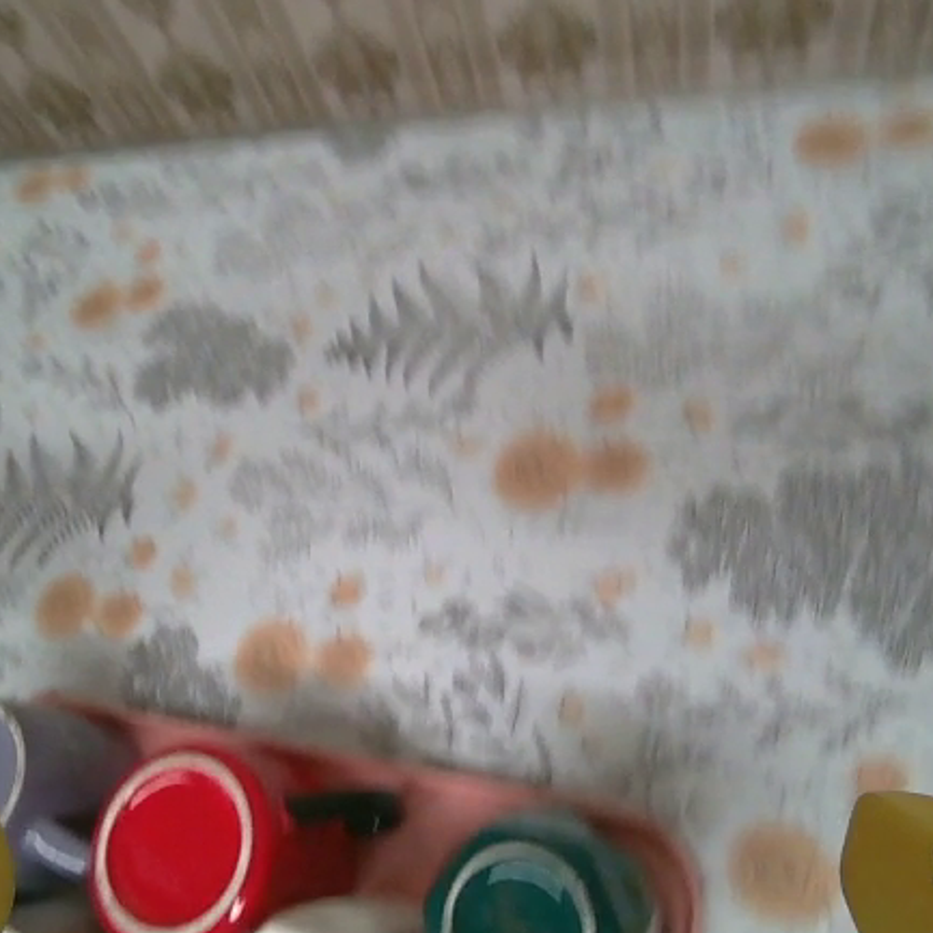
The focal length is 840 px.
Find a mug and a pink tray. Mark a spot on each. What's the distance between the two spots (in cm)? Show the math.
Mug: at (216, 839), depth ≈ 32.4 cm
Pink tray: at (449, 806), depth ≈ 38.5 cm
Difference across the image ≈ 9.3 cm
Depth difference = 38.5 - 32.4 = 6.1 cm
Distance = √(difference across the image² + depth difference²) = √(9.3² + 6.1²) = 11.1 cm
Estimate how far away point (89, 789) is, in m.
0.39
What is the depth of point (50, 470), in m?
0.56
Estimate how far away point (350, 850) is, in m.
0.38
